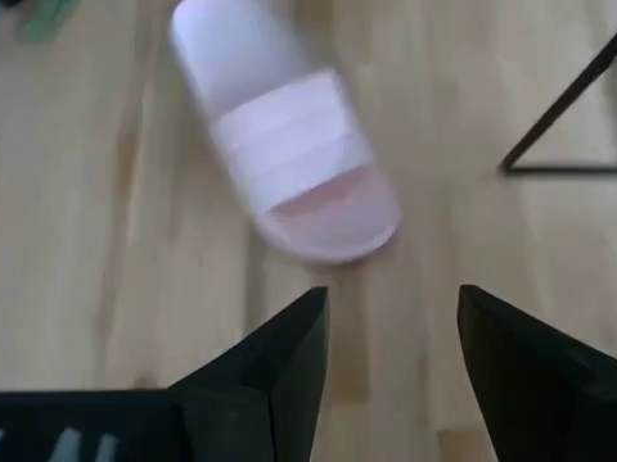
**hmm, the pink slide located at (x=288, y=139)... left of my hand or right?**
My answer: left.

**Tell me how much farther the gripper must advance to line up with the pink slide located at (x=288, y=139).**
Roughly 7.3 in ahead of the tips.

